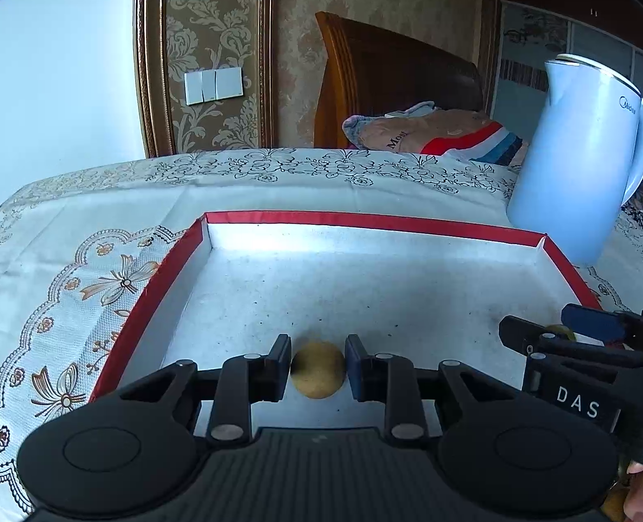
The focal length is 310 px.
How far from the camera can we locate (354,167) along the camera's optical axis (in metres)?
0.432

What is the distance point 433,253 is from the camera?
25.5 centimetres

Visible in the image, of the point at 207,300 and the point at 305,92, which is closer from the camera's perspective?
the point at 207,300

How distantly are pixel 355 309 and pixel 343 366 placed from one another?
0.220 ft

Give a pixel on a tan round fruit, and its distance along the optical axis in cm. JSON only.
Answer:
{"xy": [317, 374], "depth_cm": 13.8}

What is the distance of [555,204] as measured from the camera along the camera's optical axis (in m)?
0.265

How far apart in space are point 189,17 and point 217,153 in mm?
484

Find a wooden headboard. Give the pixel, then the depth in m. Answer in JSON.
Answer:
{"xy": [395, 77], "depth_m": 1.160}

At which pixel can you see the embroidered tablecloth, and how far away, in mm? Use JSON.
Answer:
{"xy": [95, 224], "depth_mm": 291}

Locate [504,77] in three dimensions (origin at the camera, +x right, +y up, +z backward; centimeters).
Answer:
(206.1, 207.7, -255.2)

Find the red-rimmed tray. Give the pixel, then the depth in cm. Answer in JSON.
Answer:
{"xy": [362, 220], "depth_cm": 24.7}

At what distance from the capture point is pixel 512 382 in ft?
0.519

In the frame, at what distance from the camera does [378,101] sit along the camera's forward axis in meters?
1.115

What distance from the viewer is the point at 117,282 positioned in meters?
0.216

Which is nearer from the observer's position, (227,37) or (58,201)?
(58,201)

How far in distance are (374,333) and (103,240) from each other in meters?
0.283

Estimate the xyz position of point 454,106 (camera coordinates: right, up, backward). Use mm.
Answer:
(855, 995, -1670)

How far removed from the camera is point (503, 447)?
0.048 m

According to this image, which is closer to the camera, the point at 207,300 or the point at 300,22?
the point at 207,300

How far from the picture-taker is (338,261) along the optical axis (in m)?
0.247

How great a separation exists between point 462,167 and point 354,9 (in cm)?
100.0
